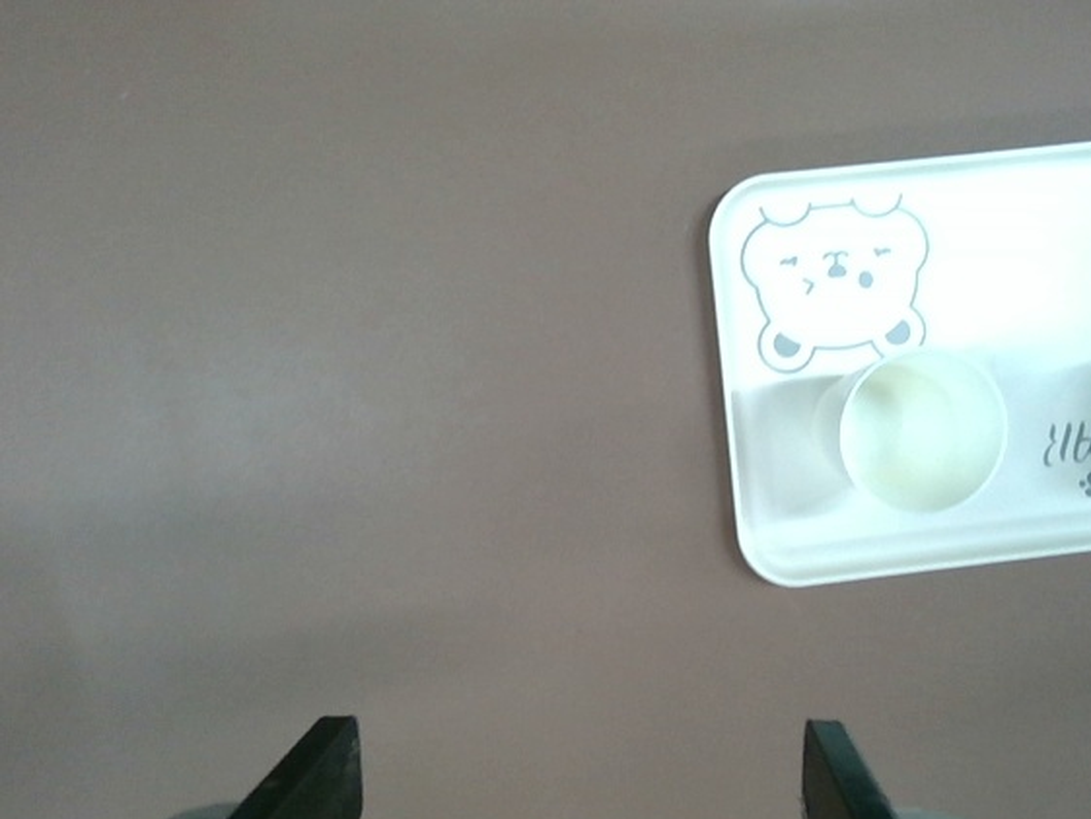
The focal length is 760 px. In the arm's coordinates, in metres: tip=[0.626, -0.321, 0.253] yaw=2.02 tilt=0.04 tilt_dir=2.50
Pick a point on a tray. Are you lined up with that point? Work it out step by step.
Tray: at (1060, 263)
Where the gripper would land: (595, 554)
Error right in the picture: about 0.262 m
Error up in the picture: about 0.156 m
Picture right, in the arm's axes = (cos(yaw), sin(yaw)) = (cos(2.02), sin(2.02)) = (-0.434, 0.901)
Picture up, in the arm's axes = (-sin(yaw), cos(yaw)) = (-0.901, -0.434)
Move = error right * picture right + error up * picture up = 0.262 * (-0.434, 0.901) + 0.156 * (-0.901, -0.434) = (-0.254, 0.168) m
Target = tip + move = (0.626, -0.321) + (-0.254, 0.168) = (0.372, -0.153) m
Distance to move = sqrt((-0.254)^2 + 0.168^2) = 0.305 m
Lined up (within 0.02 m)? 0.305 >= 0.02, so no
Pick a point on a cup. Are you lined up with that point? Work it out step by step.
Cup: at (915, 427)
Where the gripper would land: (595, 554)
Error right in the picture: about 0.180 m
Error up in the picture: about 0.067 m
Picture right, in the arm's axes = (cos(yaw), sin(yaw)) = (cos(2.02), sin(2.02)) = (-0.434, 0.901)
Picture up, in the arm's axes = (-sin(yaw), cos(yaw)) = (-0.901, -0.434)
Move = error right * picture right + error up * picture up = 0.180 * (-0.434, 0.901) + 0.067 * (-0.901, -0.434) = (-0.138, 0.133) m
Target = tip + move = (0.626, -0.321) + (-0.138, 0.133) = (0.488, -0.188) m
Distance to move = sqrt((-0.138)^2 + 0.133^2) = 0.192 m
Lined up (within 0.02 m)? 0.192 >= 0.02, so no
